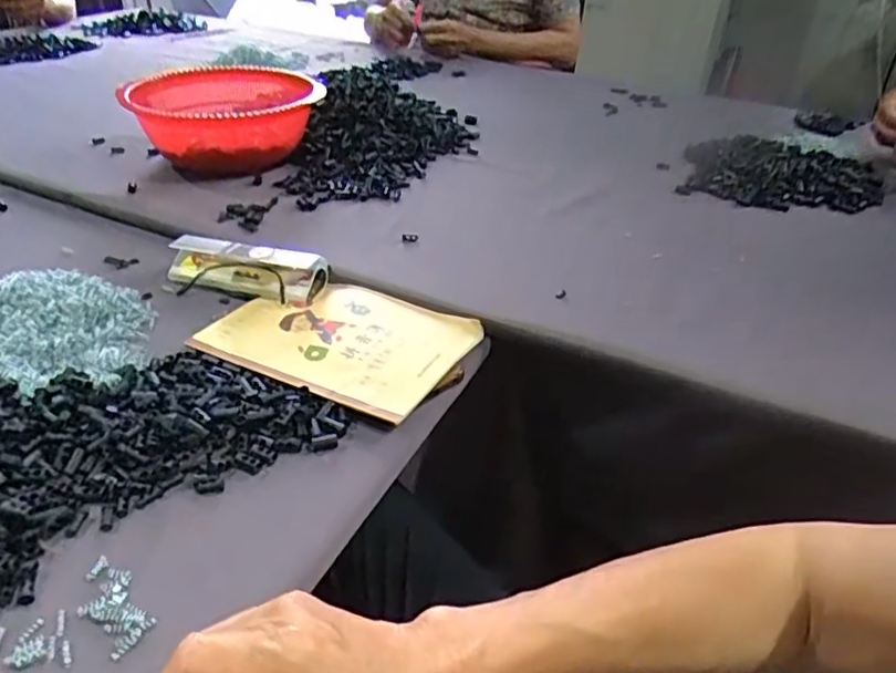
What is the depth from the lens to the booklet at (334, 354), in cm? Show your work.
Edge pixels: (186, 343), (483, 330)
Physical size parallel to the image plane ≈ 25.3 cm
Apparent size = √((483 - 186)² + (343 - 330)²) = 297 px
Focal length ≈ 660 px
Depth = focal length · physical size / apparent size = 660 · 25.3 / 297 = 56.2 cm
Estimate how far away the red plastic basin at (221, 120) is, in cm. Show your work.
Edge pixels: (115, 91), (327, 91)
Physical size parallel to the image plane ≈ 27.3 cm
Apparent size = 327 - 115 = 212 px
Depth = focal length · physical size / apparent size = 660 · 27.3 / 212 = 85.0 cm
